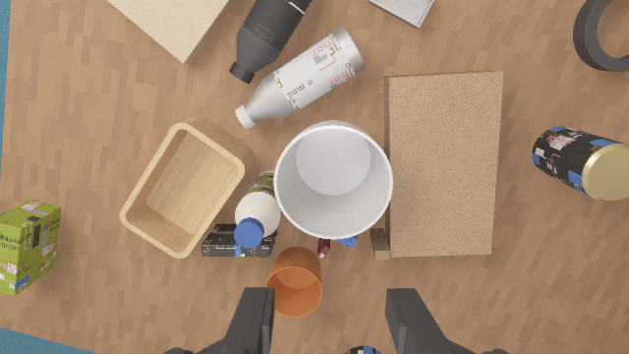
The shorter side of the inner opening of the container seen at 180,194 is 0.090m.
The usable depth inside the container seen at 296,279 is 0.064m.
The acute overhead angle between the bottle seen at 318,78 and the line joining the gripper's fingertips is 33°.
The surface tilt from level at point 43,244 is 90°.
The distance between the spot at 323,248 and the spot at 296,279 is 0.101m.
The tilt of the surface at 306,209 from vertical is 5°.
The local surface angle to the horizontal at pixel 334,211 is 84°.
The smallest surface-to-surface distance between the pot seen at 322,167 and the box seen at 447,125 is 0.009m.
